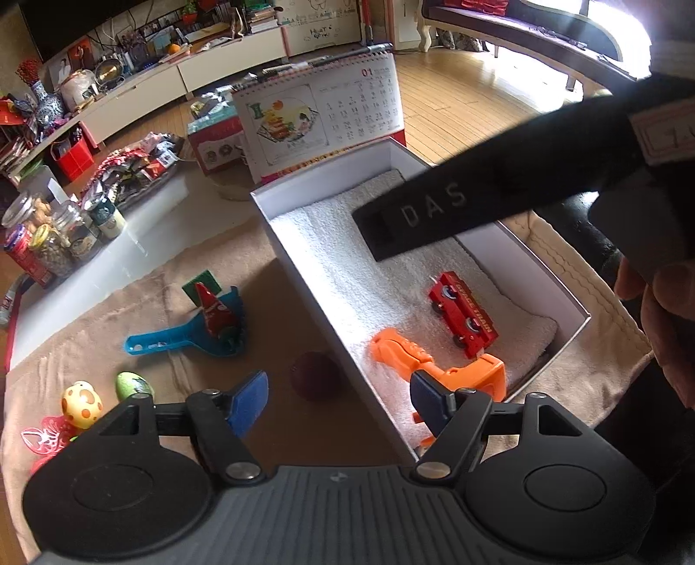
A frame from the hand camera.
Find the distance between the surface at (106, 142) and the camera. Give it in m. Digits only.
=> 1.565
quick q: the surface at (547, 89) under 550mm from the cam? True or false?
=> False
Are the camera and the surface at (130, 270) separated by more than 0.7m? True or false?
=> False
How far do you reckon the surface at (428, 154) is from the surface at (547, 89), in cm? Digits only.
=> 130.9
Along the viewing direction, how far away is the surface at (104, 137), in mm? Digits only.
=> 1493
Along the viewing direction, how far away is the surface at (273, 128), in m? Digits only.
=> 0.389
